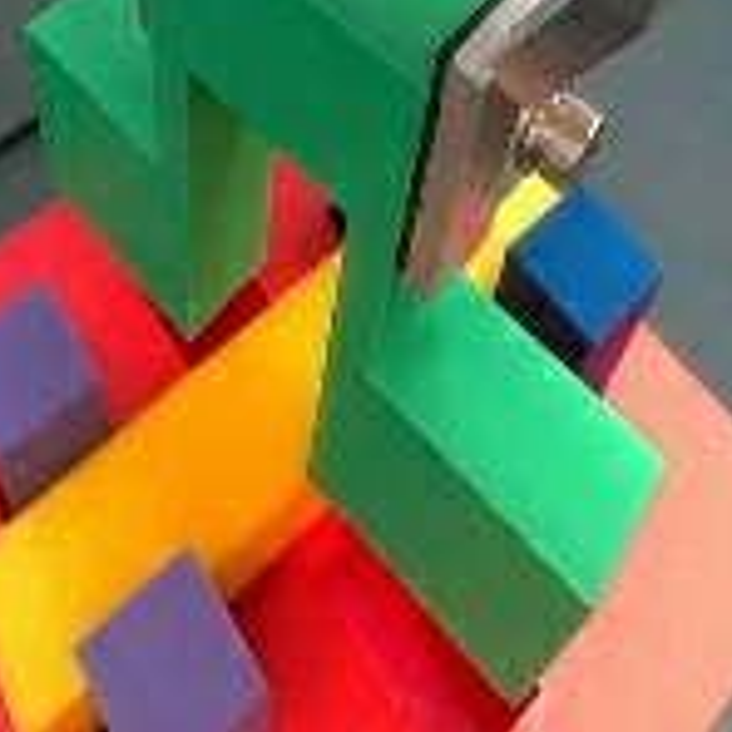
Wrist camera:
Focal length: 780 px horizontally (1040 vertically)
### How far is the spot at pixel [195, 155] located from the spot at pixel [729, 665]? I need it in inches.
7 in.

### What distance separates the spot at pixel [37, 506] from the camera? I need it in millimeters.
189 mm.

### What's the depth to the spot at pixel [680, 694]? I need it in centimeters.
23 cm.

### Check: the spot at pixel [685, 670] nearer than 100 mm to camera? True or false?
False.

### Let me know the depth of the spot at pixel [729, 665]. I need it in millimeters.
233 mm.

